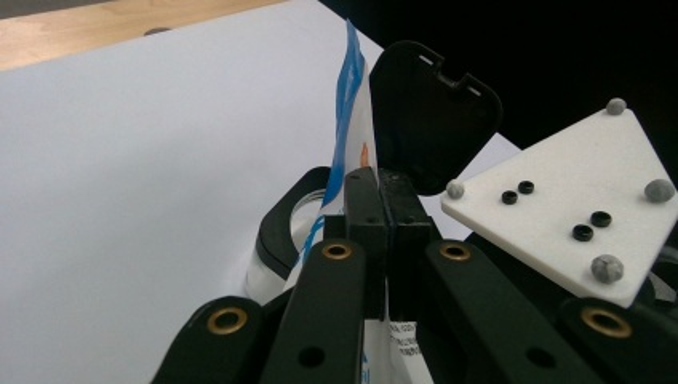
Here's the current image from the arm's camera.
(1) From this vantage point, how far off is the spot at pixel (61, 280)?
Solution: 20.5 centimetres, roughly.
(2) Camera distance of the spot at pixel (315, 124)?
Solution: About 35.6 centimetres from the camera.
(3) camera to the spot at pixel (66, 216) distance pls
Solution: Roughly 22.7 centimetres from the viewpoint.
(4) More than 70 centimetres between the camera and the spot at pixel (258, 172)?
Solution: Nope
